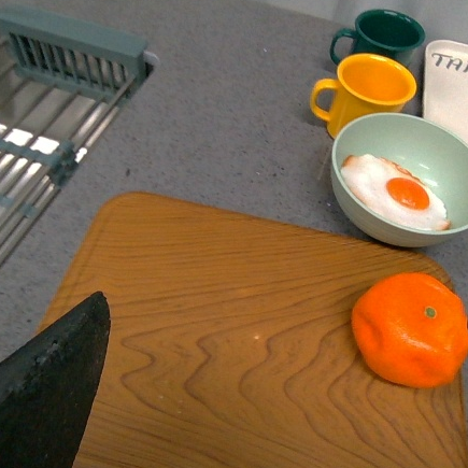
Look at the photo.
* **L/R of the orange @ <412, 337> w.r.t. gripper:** right
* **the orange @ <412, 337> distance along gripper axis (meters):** 0.111
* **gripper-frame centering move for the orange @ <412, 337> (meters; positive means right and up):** (0.090, -0.116)
